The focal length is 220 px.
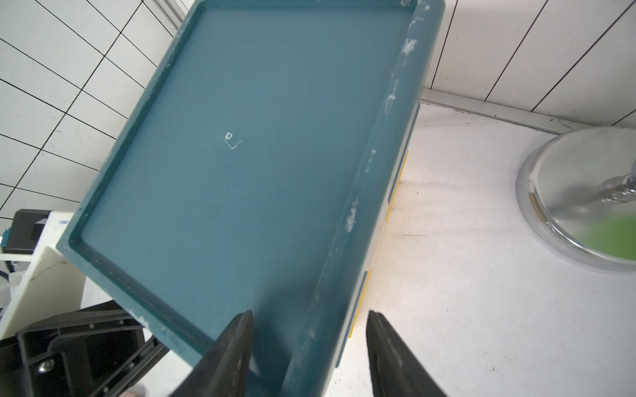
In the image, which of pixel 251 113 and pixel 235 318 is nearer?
pixel 235 318

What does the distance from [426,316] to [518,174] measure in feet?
0.663

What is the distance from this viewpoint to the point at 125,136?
0.156 metres

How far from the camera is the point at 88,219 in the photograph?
0.150 meters

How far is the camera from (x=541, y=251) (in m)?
0.253

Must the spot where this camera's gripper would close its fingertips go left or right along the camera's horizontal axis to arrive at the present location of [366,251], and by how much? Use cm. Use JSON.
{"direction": "right", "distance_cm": 2.2}

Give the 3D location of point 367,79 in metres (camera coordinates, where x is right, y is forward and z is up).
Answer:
(0.030, 0.115, 0.058)

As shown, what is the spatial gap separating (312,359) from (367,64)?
0.422 ft

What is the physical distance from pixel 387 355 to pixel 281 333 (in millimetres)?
43

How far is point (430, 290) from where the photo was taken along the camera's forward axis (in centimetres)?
27.2

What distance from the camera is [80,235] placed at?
14.7cm

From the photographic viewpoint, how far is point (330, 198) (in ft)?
0.344

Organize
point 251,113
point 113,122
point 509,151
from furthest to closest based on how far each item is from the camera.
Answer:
point 113,122 → point 509,151 → point 251,113

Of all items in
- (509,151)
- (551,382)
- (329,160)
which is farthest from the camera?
(509,151)

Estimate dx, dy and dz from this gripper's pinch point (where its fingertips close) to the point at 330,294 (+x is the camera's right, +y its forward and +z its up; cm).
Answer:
(0.7, -1.1, 1.7)

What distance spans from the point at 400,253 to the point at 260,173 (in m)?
0.240

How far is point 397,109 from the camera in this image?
9.5cm

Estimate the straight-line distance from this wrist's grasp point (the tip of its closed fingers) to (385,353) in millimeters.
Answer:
32

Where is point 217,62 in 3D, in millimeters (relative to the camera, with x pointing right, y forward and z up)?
(-64, 154, 88)

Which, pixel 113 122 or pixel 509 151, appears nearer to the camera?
pixel 509 151

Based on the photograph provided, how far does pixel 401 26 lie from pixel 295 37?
0.204ft

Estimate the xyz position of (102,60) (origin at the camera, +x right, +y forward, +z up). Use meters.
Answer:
(-0.447, 0.477, 0.278)

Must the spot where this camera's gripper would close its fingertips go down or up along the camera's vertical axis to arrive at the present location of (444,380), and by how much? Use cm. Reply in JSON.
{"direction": "down", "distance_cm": 13.6}

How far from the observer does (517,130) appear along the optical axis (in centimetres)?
29.5

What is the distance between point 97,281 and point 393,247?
0.288 metres

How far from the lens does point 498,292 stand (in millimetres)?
253
